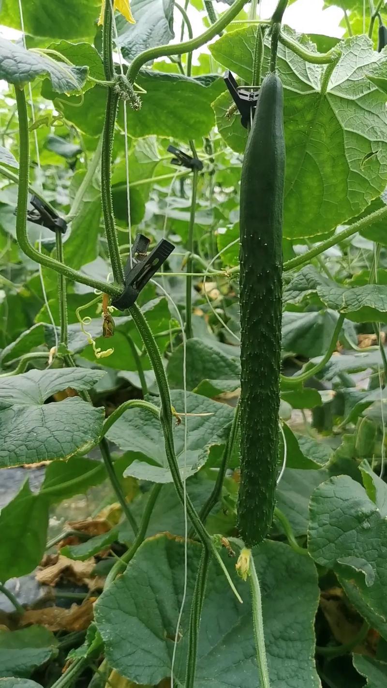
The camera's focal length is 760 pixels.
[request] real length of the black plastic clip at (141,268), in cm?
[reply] roughly 5.4 cm
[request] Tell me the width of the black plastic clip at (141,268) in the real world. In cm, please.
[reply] roughly 2.0 cm
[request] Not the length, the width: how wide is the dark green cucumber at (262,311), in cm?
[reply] roughly 2.4 cm
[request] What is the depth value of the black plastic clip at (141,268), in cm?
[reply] roughly 49.4 cm
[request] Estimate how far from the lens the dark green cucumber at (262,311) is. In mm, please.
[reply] roughly 484 mm
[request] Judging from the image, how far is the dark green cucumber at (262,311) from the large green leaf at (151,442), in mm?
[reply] roughly 253 mm
